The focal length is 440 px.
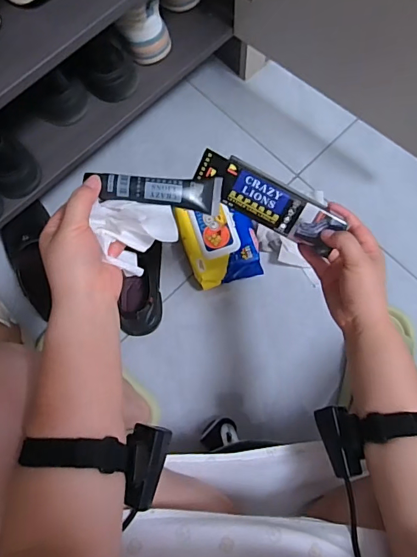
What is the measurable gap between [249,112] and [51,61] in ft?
1.561

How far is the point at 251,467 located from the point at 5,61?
0.608 metres

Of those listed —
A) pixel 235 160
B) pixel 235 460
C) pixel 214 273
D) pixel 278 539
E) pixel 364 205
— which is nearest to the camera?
pixel 278 539

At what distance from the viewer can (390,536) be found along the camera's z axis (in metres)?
0.389

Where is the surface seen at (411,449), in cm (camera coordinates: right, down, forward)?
(18.1, 15.2, 39.0)

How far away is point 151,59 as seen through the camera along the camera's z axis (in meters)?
0.790

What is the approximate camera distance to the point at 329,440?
0.450 meters

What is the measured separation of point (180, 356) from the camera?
0.810 m

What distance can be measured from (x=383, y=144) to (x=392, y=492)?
70.5cm

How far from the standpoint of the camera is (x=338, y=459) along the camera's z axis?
44.0 cm

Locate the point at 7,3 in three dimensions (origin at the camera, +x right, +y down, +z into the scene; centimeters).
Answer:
(-26.8, -36.6, 58.4)

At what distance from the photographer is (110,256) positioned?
1.356ft

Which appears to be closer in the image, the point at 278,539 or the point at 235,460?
the point at 278,539

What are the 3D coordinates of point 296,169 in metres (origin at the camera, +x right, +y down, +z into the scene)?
(0.180, -0.225, 0.903)

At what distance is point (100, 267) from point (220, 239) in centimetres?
41.6

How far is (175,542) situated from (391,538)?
0.191 metres

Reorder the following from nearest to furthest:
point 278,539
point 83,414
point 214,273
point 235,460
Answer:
point 83,414 → point 278,539 → point 235,460 → point 214,273

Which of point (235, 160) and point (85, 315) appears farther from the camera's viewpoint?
point (235, 160)

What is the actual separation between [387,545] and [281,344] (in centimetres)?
43.8

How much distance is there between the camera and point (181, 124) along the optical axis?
948mm

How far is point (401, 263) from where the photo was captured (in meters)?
0.857

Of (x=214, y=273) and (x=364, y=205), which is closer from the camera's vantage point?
(x=214, y=273)

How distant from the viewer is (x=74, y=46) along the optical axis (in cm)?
59.3
